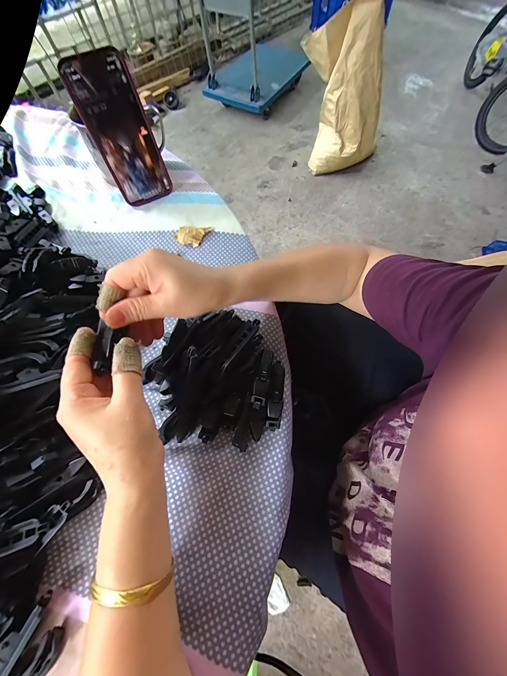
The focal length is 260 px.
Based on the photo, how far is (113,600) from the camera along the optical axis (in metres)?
0.164

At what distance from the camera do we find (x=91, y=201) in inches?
16.50

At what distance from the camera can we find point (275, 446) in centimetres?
26.6

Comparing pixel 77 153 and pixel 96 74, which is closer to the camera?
pixel 96 74

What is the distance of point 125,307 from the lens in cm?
21.5

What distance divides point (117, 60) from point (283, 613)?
133.1 centimetres

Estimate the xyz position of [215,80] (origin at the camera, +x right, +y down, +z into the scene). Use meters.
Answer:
(-0.272, -1.831, 1.857)

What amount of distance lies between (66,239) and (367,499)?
1.692 ft

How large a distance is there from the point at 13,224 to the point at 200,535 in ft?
1.452

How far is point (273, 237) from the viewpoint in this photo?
142.8 centimetres

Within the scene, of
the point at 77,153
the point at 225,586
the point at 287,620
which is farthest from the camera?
the point at 287,620

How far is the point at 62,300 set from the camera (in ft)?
0.948

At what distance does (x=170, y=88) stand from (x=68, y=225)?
251.3 centimetres

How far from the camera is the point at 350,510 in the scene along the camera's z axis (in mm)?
285

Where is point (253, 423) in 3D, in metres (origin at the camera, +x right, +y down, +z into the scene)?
(0.000, 0.089, 0.274)

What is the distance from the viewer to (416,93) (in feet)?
6.257

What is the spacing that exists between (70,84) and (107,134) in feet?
0.175

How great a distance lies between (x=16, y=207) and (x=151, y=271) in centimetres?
32.5

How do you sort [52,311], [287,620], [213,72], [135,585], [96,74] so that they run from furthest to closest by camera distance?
[213,72]
[287,620]
[96,74]
[52,311]
[135,585]

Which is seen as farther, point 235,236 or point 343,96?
point 343,96

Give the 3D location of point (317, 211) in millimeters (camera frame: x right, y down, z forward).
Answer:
(365, -726, 1495)

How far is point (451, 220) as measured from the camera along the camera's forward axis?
1452 millimetres

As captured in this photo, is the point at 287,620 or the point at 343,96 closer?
the point at 287,620
